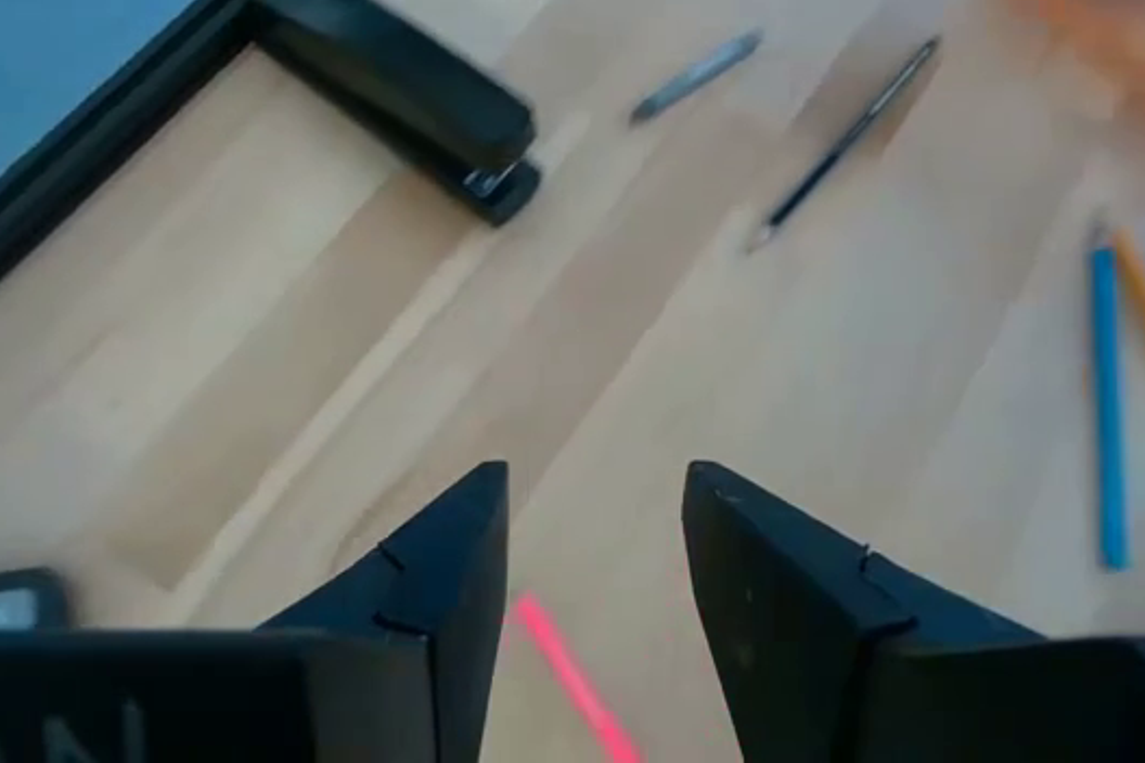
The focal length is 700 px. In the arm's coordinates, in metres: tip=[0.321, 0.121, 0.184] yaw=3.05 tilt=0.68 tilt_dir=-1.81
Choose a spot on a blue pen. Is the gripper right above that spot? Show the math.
Blue pen: at (1102, 254)
Where the gripper would land: (505, 572)
Offset right in the image ≈ 0.304 m
Offset up in the image ≈ 0.156 m
Image right, in the arm's axes = (cos(yaw), sin(yaw)) = (cos(3.05), sin(3.05)) = (-0.996, 0.091)
Image up, in the arm's axes = (-sin(yaw), cos(yaw)) = (-0.091, -0.996)
Move = offset right × image right + offset up × image up = 0.304 × (-0.996, 0.091) + 0.156 × (-0.091, -0.996) = (-0.317, -0.128) m
Target = tip + move = (0.321, 0.121) + (-0.317, -0.128) = (0.004, -0.007) m
Distance to move = √((-0.317)² + (-0.128)²) = 0.342 m
Lined up (within 0.02 m)? 0.342 ≥ 0.02, so no
